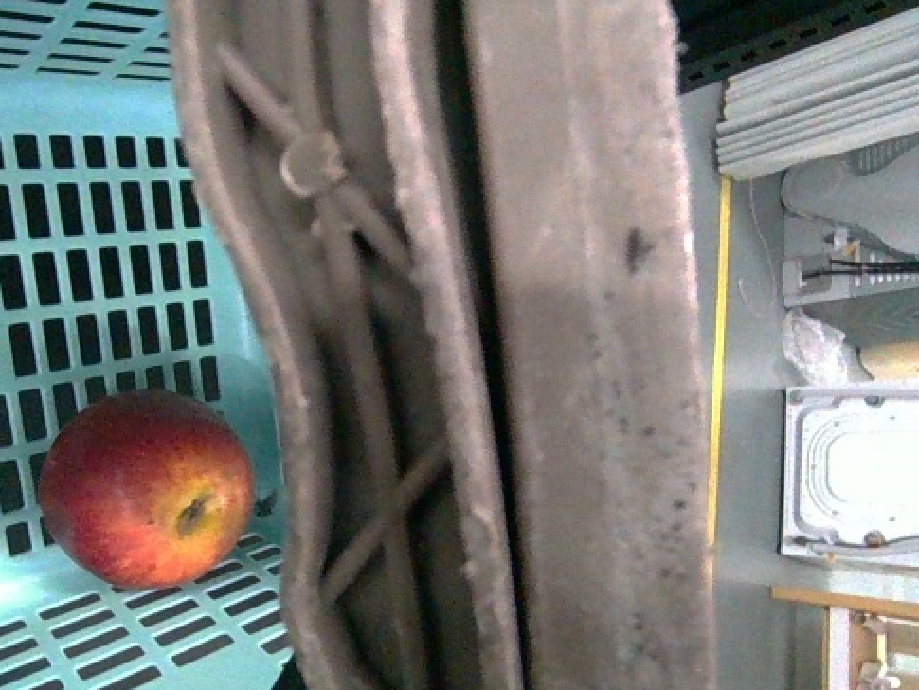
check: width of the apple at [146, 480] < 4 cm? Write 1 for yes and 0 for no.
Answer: 0
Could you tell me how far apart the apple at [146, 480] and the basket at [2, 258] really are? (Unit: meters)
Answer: 0.11
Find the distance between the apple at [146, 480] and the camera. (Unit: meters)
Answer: 0.25
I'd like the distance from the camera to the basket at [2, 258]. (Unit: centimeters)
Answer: 28
